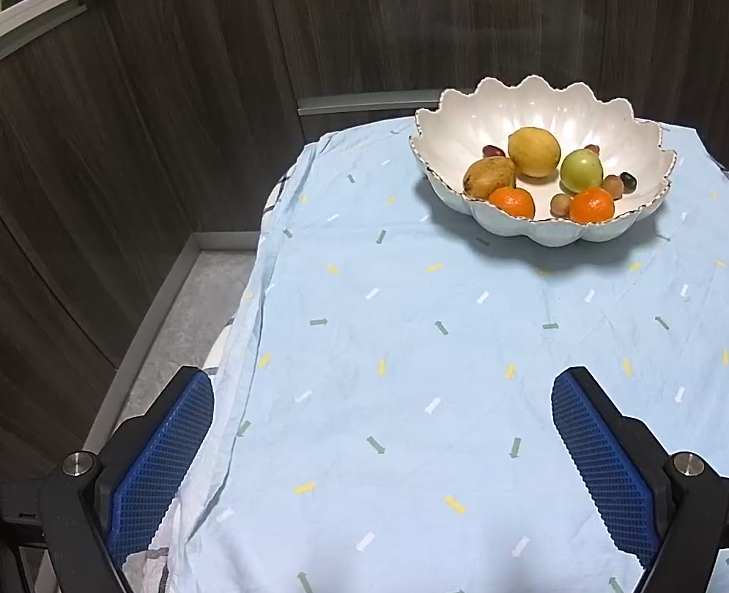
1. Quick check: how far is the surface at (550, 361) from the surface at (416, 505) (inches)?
5.9 in
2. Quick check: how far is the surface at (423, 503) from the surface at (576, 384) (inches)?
8.1 in
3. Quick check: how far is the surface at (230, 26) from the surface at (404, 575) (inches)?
34.2 in
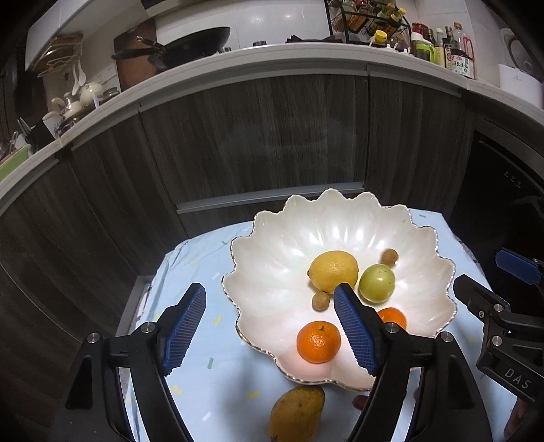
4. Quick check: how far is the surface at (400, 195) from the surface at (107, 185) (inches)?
38.8 in
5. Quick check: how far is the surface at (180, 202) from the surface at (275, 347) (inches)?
21.5 in
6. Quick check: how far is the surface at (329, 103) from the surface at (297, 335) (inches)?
19.2 in
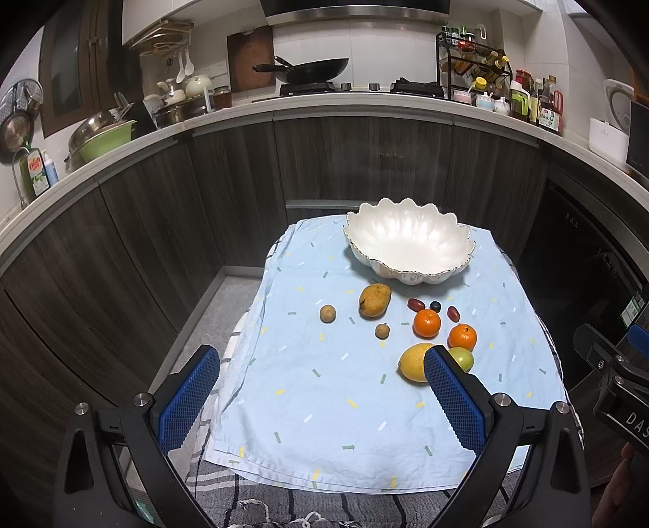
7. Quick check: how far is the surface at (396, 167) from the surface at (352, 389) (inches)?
27.9 in
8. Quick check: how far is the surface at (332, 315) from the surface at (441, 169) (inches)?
25.8 in
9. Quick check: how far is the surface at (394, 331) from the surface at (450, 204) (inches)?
25.1 in
